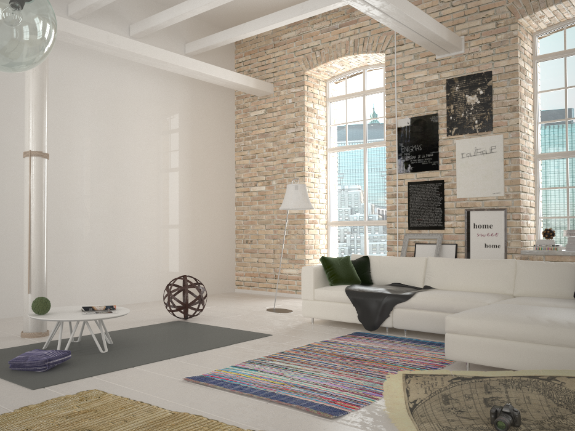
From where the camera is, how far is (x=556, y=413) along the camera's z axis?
3303 mm

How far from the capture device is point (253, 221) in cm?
978

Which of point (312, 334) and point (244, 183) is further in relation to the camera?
point (244, 183)

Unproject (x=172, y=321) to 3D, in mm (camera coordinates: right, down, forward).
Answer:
(-1378, 1272, 6444)

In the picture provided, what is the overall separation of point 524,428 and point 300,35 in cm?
750

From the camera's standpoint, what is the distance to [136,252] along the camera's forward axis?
8225 mm

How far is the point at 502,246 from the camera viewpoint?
7.30m

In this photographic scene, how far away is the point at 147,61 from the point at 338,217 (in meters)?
4.10

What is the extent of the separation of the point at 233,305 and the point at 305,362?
12.2ft

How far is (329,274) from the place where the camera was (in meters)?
6.53

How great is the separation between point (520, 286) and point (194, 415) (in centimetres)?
398

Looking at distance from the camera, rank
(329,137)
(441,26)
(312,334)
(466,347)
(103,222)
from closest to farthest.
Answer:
1. (466,347)
2. (312,334)
3. (441,26)
4. (103,222)
5. (329,137)

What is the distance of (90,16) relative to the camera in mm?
7661

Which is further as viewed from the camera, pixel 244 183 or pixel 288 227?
pixel 244 183

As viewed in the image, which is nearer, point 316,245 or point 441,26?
point 441,26

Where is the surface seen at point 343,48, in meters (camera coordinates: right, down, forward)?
(0.86, -2.61, 8.77)

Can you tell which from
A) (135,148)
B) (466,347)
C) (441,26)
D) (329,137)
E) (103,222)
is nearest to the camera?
(466,347)

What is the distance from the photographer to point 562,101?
7608 mm

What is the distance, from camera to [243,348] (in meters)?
5.05

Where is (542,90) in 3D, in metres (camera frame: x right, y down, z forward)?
(3.35, -1.66, 7.75)

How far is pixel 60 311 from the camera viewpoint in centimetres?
485

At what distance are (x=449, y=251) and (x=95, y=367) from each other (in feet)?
16.8

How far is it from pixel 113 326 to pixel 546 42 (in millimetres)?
6656
